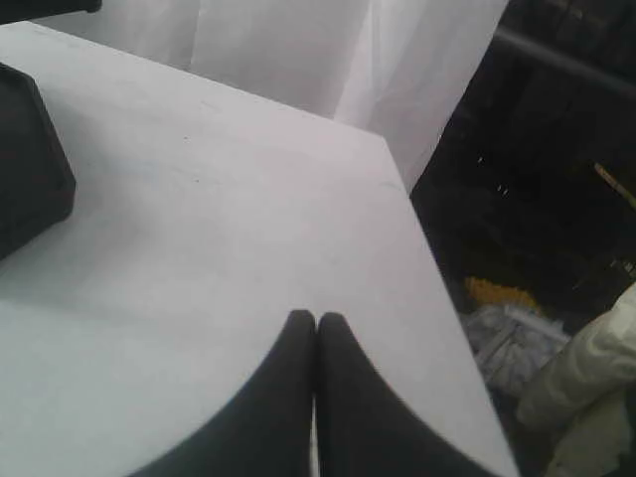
Q1. So is the table at (249,249) further from the camera than 7 inches, would you say?
A1. yes

Q2. Of the surface at (550,216) and the surface at (34,394), which one is farther from the camera?
A2. the surface at (550,216)

Q3. Is the gap between the camera and the surface at (442,187) smaller than 20 inches?
A3. no

Q4. Which of the surface at (418,139) and the surface at (275,304) is at the greater distance from the camera?
A4. the surface at (418,139)

Q5. For my depth test, please say which of the surface at (381,33) and the surface at (232,240) is the farther object.
A5. the surface at (381,33)

Q6. How much is the distance from the table at (249,249) to the surface at (275,304) (inches)?
A6. 2.5 inches

